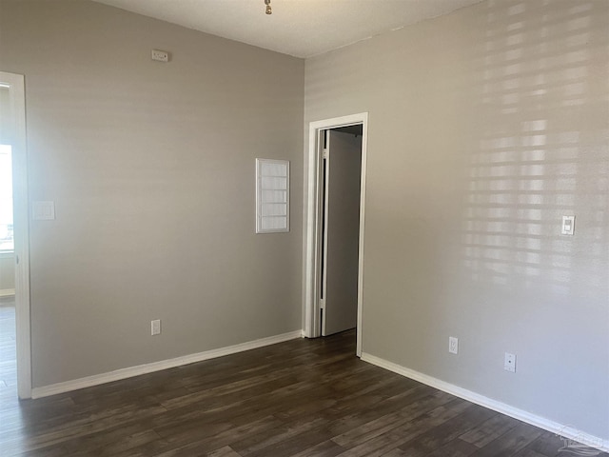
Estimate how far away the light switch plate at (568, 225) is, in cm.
247.5
